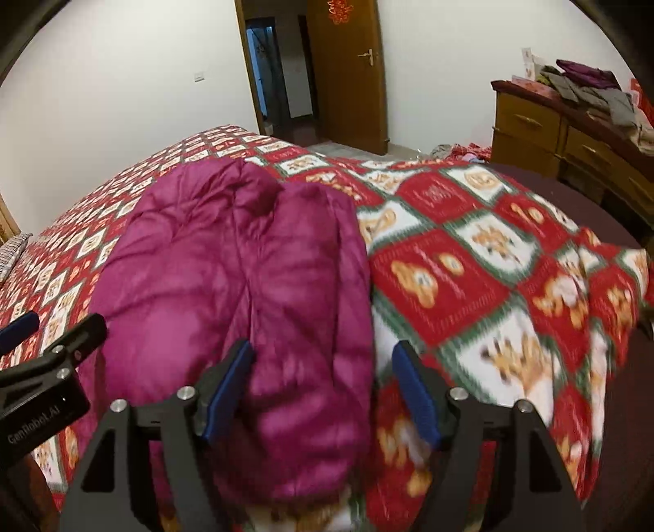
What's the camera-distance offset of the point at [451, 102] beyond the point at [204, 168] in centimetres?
About 95.7 cm
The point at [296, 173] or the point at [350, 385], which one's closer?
The point at [350, 385]
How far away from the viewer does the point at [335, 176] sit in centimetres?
About 35.2 cm
